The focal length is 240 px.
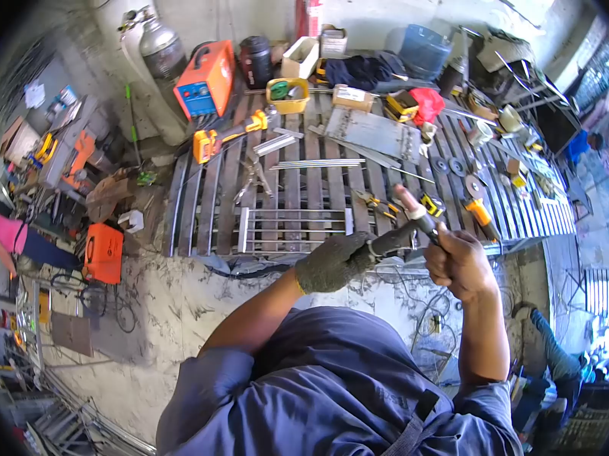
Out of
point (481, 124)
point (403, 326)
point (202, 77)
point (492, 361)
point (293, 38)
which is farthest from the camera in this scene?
point (403, 326)

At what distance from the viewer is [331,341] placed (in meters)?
0.37

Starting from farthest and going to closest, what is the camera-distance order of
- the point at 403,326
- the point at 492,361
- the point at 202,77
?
the point at 403,326
the point at 202,77
the point at 492,361

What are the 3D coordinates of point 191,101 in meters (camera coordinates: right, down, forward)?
(-0.469, -0.523, 0.780)

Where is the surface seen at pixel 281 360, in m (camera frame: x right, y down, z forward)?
(-0.041, 0.230, 0.358)

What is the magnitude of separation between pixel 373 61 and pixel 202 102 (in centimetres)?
79.4

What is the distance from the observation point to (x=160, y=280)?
155.2 centimetres

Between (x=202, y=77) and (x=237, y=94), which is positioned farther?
(x=237, y=94)

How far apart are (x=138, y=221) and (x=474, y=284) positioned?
1970 mm

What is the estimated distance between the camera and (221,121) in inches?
34.54

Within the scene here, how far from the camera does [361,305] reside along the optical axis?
1524mm

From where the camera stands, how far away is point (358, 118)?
0.88 m

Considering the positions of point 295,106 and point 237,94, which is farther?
point 237,94

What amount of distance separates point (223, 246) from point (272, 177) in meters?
0.30

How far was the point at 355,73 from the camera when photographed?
3.012 feet

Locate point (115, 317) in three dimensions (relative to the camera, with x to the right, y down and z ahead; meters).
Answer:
(-1.670, 0.767, 1.445)

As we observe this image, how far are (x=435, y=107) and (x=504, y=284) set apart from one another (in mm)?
1756

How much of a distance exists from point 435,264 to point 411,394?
0.20 m

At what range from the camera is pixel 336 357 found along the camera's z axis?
332 mm

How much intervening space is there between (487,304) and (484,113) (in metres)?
1.30

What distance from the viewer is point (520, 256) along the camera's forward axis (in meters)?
1.49

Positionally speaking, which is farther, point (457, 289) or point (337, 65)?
point (337, 65)

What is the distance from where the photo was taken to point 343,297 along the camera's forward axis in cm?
152.3
